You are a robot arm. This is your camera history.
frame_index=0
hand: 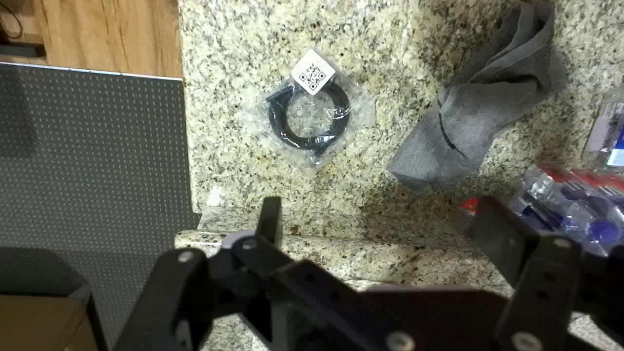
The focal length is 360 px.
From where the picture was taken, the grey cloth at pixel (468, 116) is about 21 inches away.
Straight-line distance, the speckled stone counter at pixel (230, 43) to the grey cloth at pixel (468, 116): 15 inches.
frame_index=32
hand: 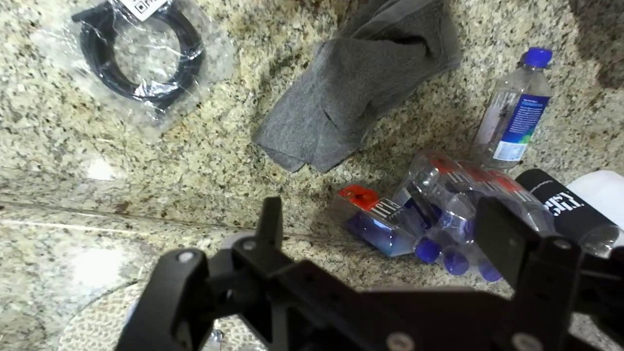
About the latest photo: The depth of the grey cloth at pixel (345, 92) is 17 inches.
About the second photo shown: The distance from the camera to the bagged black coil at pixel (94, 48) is 16 inches.
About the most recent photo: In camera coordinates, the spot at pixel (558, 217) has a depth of 22 inches.
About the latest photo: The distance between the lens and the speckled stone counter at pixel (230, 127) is 20 inches.
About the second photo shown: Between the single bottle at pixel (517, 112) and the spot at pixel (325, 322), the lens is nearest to the spot at pixel (325, 322).
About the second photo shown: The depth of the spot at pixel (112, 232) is 17 inches.
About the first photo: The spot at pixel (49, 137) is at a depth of 60 inches.
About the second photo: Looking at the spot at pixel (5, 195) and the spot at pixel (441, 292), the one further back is the spot at pixel (5, 195).
